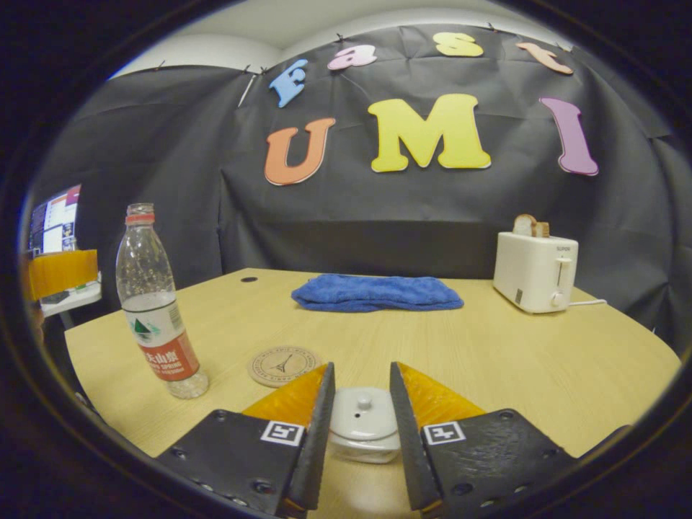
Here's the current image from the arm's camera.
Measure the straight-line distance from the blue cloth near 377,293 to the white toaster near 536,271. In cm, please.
Looks like 33.3 centimeters.

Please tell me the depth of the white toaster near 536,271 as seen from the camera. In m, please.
Maybe 0.325 meters.

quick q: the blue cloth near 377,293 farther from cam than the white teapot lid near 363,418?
yes

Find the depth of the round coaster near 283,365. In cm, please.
I'd say 25.7 centimeters.

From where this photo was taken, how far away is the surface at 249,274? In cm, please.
80.4 centimeters, roughly.

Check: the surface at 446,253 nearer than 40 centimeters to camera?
no

